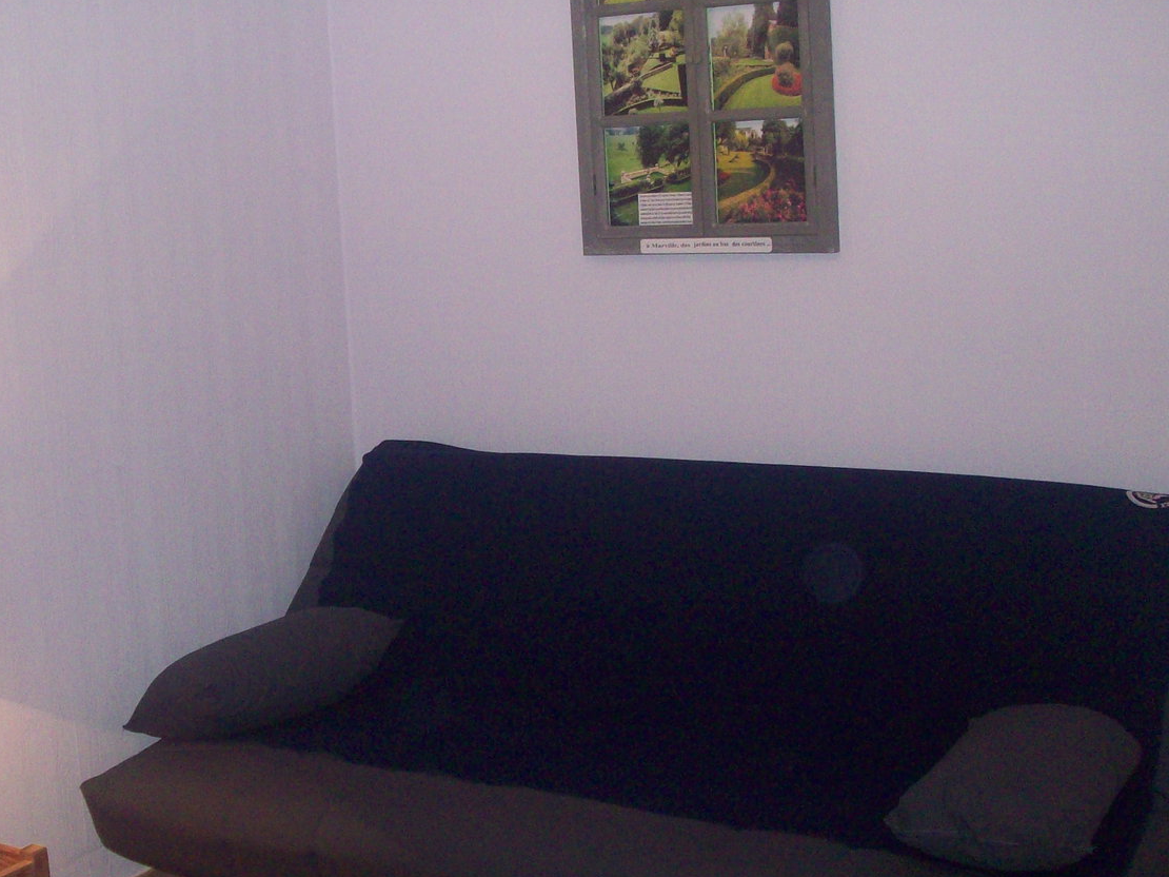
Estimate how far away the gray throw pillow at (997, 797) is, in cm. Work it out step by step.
Edge pixels: (885, 823), (1139, 747)
Physical size ≈ 42.6 cm
Apparent size = √((1139 - 885)² + (823 - 747)²) = 265 px
Focal length ≈ 1800 px
Depth = focal length · physical size / apparent size = 1800 · 42.6 / 265 = 289.4 cm
